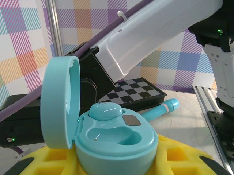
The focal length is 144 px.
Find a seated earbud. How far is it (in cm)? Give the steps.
Location: (105, 110)
Endpoints: (89, 111), (122, 111)
Span in the image = 122 - 89 = 33 px
Actual span: about 2.0 cm
Distance = focal length * actual span / span in the image = 144 * 2.0 / 33 = 8.7 cm
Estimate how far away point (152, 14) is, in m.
0.168
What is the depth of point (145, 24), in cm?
17.0
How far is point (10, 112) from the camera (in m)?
0.165
